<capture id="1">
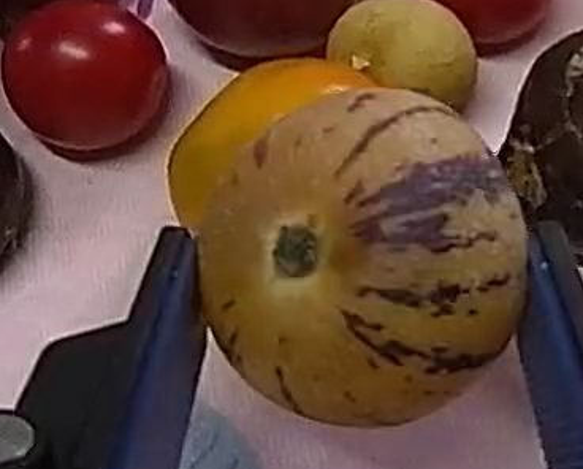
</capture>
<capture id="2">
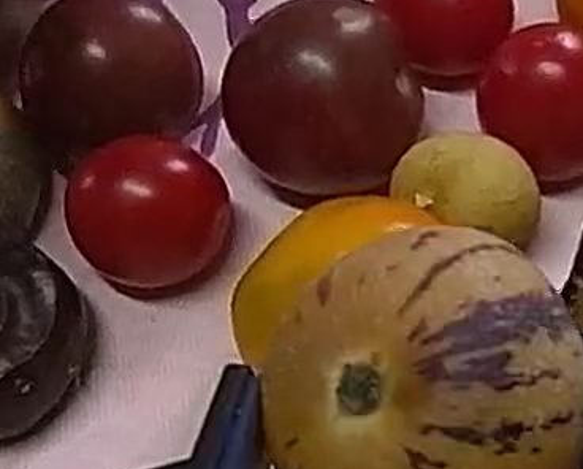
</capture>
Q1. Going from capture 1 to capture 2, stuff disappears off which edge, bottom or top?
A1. bottom

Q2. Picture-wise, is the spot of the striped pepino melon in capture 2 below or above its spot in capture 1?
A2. below

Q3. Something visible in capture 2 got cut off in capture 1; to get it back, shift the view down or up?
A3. up

